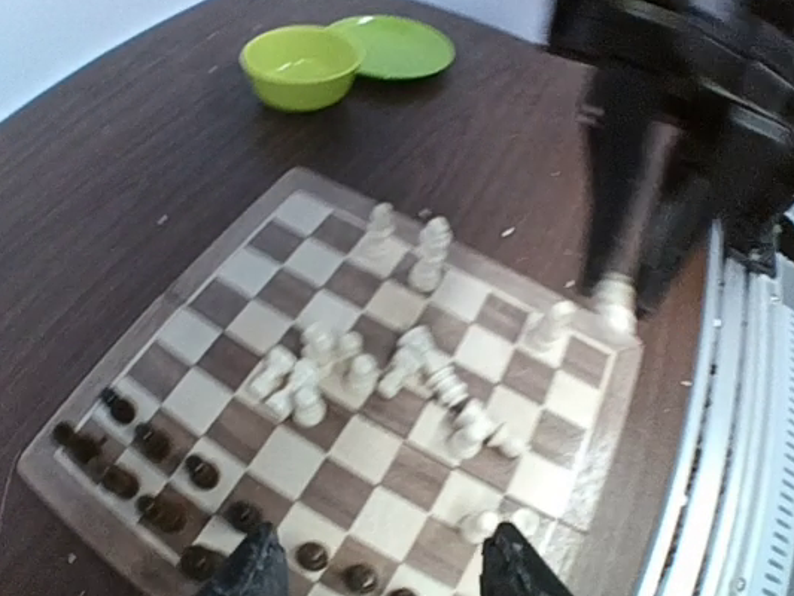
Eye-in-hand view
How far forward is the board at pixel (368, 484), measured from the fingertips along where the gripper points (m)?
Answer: About 0.118 meters
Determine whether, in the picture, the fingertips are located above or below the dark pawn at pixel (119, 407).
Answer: Below
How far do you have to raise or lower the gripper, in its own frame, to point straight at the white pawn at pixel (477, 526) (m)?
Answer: 0.121 meters down
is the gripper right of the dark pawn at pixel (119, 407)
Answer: Yes
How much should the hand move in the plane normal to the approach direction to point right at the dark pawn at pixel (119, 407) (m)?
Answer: 0.141 meters left, then 0.070 meters down
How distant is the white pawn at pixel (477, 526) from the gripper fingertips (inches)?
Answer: About 6.4 inches
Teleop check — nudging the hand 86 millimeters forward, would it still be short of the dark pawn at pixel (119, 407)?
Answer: Yes
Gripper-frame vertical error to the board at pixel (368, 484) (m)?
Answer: 0.106 meters down
